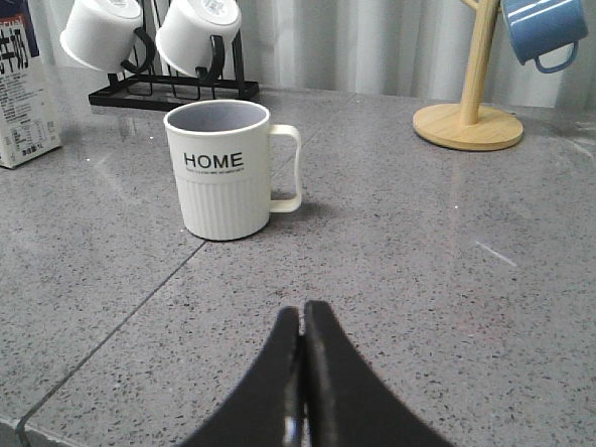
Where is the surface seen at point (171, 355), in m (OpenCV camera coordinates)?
(-0.076, 0.080, 0.304)

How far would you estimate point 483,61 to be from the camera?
0.556 metres

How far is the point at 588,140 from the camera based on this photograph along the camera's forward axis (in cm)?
57.8

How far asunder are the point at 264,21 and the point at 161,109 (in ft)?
0.752

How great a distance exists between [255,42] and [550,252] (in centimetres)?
58.6

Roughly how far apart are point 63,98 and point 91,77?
0.128 meters

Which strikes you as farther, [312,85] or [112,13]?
[312,85]

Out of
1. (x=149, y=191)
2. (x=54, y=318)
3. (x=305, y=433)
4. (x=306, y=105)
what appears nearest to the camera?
(x=305, y=433)

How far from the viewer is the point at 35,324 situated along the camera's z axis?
33.0cm

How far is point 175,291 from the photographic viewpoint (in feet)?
1.166

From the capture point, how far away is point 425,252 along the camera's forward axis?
1.282 feet

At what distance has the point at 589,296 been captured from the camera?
342mm

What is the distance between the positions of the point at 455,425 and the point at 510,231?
207 mm

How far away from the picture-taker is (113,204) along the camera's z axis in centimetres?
46.7

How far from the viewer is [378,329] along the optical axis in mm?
319

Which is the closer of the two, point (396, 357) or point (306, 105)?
point (396, 357)

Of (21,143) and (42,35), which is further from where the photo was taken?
(42,35)

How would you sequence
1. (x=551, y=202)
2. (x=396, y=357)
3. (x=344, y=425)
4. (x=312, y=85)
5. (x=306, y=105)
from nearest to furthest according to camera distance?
(x=344, y=425)
(x=396, y=357)
(x=551, y=202)
(x=306, y=105)
(x=312, y=85)

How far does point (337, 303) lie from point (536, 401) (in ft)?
0.422

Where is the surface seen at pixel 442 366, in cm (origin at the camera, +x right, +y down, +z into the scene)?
(8.4, 8.3, 29.3)

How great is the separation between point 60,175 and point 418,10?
536 mm

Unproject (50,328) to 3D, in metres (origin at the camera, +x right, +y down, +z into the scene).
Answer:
(-0.160, 0.068, 0.327)

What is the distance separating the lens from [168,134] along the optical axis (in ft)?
1.224
